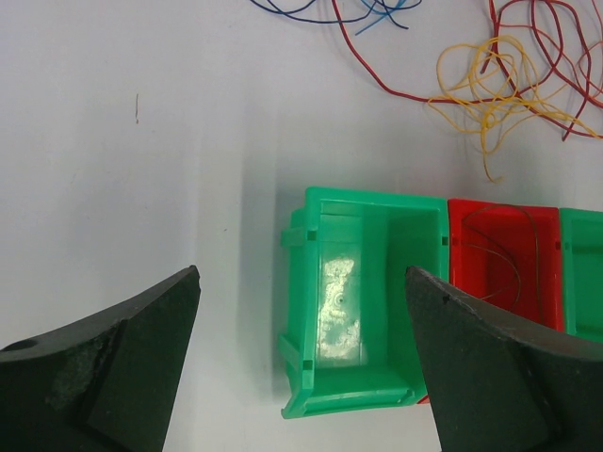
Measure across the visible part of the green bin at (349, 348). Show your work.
Real span ≈ 17.6 cm
Edges: (359, 408), (367, 192)
Span in pixels = sqrt((367 - 359)^2 + (408 - 192)^2) = 216 px
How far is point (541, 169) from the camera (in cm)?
43.6
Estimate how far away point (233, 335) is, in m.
0.317
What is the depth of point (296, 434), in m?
0.327
